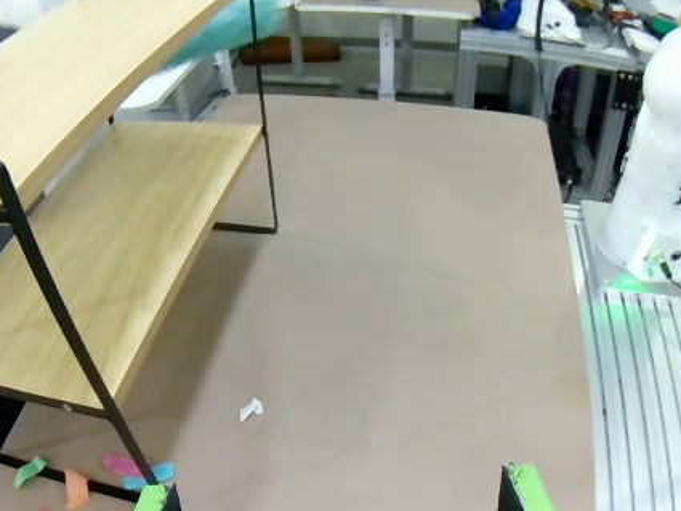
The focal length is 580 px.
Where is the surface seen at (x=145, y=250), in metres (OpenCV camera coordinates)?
(-0.174, -0.006, 0.499)

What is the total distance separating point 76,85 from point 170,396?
343 mm

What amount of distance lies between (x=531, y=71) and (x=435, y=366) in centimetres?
221.9

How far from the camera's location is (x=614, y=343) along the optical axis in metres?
0.803

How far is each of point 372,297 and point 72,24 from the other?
0.439 metres

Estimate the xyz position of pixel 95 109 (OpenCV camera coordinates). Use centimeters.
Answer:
(-14.6, -9.1, 32.5)

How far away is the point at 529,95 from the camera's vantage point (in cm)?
251.4

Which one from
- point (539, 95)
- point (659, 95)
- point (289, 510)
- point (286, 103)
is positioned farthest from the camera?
point (539, 95)

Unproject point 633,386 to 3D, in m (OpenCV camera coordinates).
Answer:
(0.420, 0.176, 0.741)

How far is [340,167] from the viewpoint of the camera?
892mm

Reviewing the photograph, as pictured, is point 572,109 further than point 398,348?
Yes

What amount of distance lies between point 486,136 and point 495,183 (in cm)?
14.5

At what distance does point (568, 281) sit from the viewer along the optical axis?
0.697 metres

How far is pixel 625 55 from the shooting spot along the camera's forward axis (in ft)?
5.763

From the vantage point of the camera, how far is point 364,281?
0.697 metres

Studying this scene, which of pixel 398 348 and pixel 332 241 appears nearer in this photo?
pixel 398 348

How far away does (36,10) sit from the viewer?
1.647m

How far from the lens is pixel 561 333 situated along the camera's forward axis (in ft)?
2.070

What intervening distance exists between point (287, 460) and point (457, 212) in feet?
1.431

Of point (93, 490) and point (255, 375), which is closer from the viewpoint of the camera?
point (93, 490)

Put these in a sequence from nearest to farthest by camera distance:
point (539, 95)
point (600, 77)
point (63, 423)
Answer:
point (63, 423), point (539, 95), point (600, 77)

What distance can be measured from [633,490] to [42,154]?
715 mm

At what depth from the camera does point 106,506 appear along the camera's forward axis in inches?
18.66
